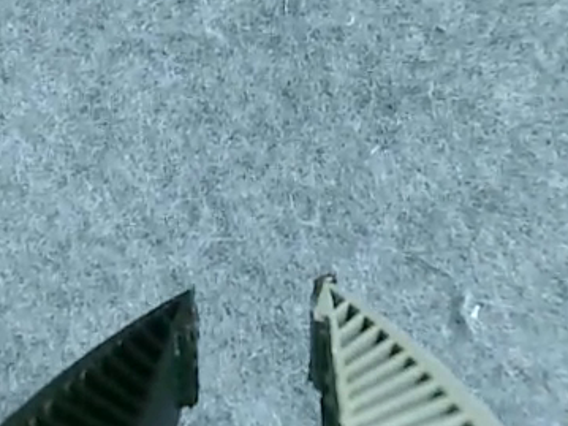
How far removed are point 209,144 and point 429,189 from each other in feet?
0.184

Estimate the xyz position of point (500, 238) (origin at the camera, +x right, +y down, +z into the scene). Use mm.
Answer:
(51, 6, 174)

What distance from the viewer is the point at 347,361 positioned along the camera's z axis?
0.105 metres

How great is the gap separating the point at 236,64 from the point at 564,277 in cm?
9.5

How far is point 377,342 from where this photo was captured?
0.110 m

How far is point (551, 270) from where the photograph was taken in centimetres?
17.1

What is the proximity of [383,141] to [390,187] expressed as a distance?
12 mm

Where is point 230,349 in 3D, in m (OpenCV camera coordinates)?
(-0.013, 0.033, 0.174)

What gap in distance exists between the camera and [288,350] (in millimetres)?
173

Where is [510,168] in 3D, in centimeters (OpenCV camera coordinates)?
(5.4, -1.1, 17.6)

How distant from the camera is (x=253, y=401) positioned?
0.563 feet

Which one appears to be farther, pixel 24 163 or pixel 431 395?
pixel 24 163

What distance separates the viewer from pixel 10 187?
0.608 ft

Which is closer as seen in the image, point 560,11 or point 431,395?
point 431,395

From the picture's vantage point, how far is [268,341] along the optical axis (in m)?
0.174

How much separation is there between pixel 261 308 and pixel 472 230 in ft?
0.177

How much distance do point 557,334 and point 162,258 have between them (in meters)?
0.095

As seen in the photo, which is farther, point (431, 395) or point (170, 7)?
point (170, 7)

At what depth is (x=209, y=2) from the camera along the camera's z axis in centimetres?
19.0

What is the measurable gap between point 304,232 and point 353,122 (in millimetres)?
30

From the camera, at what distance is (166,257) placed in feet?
0.588
